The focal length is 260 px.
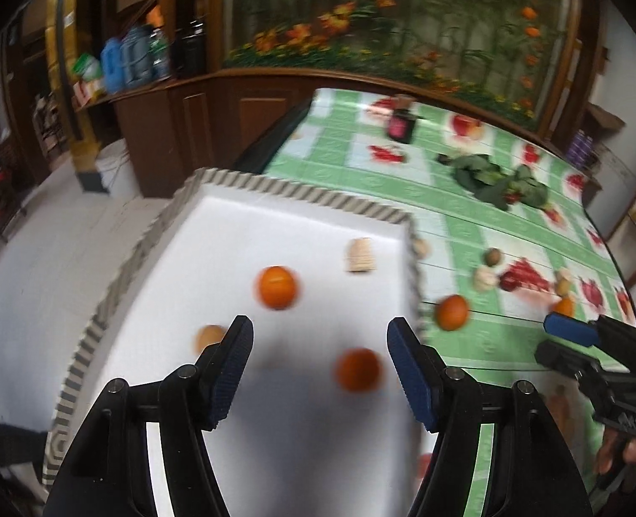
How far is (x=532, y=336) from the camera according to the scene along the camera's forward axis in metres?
0.20

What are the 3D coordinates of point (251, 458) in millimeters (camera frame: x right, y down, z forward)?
(-42, 125, 123)

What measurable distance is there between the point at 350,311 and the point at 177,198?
0.596 feet

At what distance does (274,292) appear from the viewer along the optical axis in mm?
179

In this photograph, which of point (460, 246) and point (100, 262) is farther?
point (100, 262)

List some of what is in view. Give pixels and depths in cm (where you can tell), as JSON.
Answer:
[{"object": "white tray", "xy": [221, 237], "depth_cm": 23.0}, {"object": "pale fruit", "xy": [209, 337]}]

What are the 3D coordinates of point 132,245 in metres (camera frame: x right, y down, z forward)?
(-1.003, -0.073, 1.147)

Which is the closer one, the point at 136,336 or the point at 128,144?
the point at 136,336

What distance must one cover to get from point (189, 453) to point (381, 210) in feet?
0.79

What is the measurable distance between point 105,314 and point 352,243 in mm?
208

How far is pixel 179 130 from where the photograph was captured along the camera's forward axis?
3.535 feet

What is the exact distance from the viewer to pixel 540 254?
280 mm

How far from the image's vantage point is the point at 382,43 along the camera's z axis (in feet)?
2.88

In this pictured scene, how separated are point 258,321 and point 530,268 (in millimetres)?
337

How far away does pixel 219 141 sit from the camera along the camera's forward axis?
1.26 meters

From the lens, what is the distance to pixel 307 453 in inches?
5.11

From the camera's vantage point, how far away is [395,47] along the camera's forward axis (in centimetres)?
88.0

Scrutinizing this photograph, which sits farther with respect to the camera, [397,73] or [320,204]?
[397,73]
